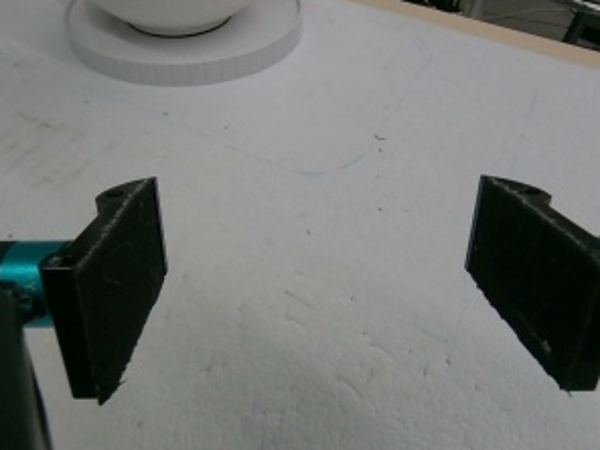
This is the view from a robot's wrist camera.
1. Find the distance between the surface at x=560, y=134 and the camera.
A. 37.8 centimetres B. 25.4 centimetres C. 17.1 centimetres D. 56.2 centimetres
B
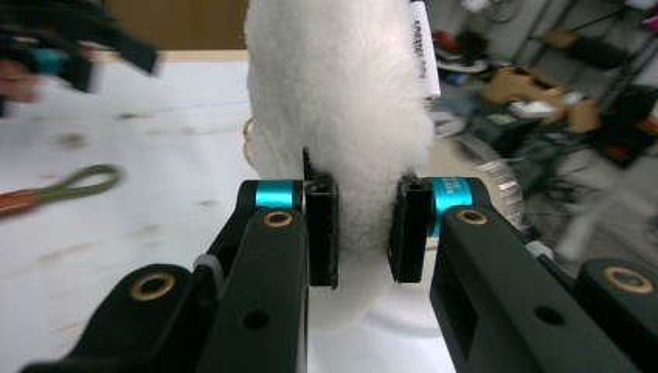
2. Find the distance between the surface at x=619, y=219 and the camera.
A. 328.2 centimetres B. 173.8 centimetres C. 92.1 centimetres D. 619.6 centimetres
B
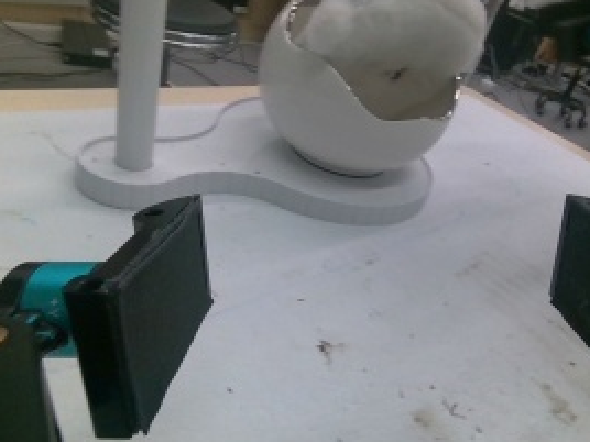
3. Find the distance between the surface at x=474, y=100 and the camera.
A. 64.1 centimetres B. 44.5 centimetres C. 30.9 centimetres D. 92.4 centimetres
A
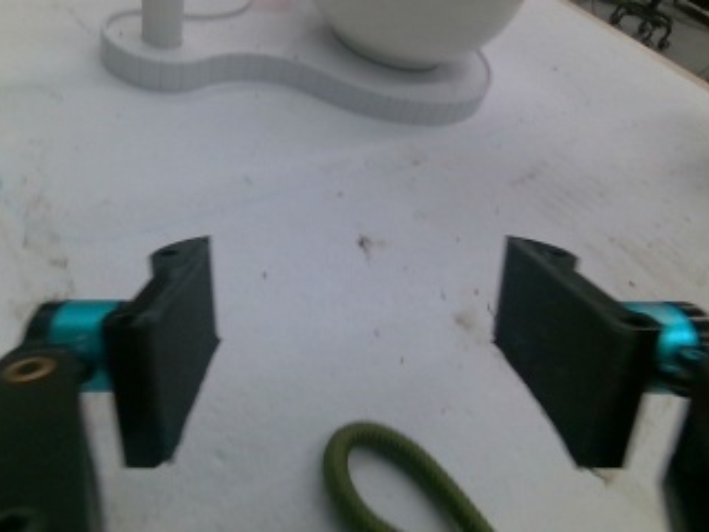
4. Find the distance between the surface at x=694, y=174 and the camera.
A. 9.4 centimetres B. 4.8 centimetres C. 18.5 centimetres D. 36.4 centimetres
D
